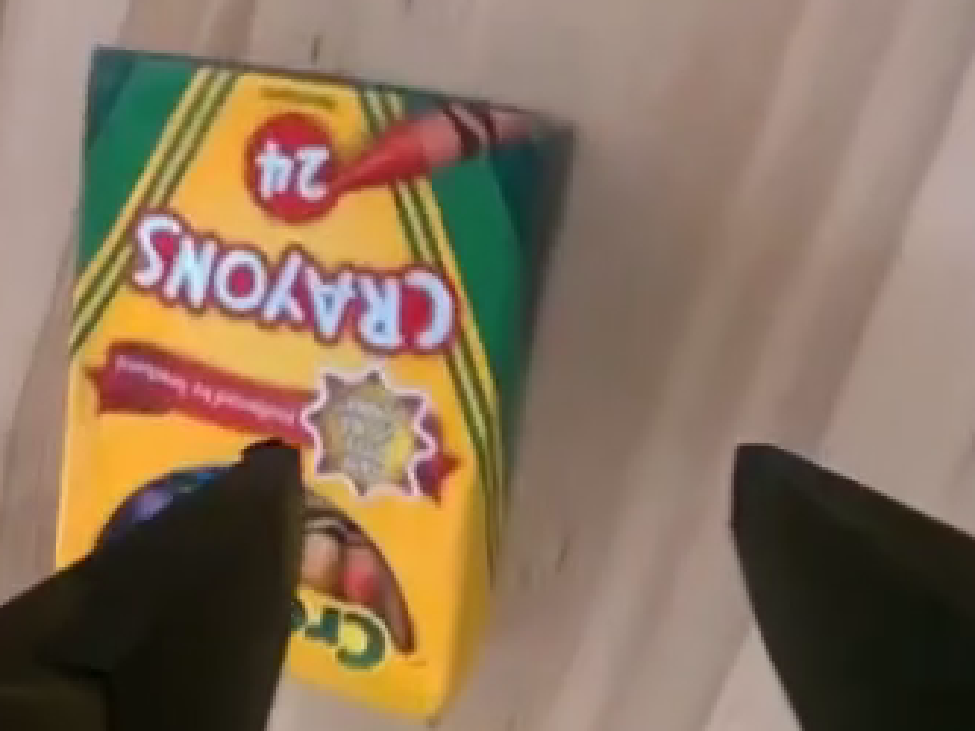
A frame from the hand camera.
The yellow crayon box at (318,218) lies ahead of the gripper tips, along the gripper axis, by 0.04 m.
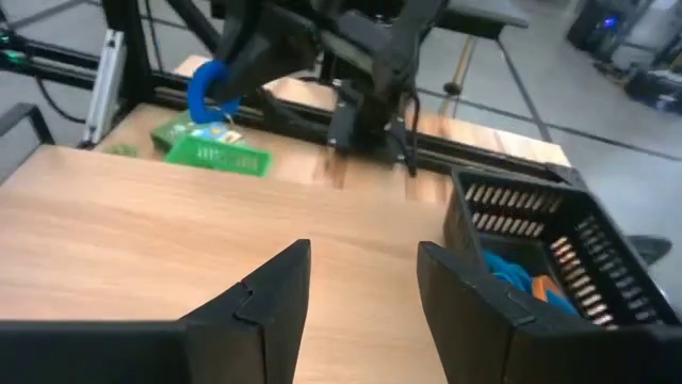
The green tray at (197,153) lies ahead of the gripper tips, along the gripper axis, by 0.34 m.
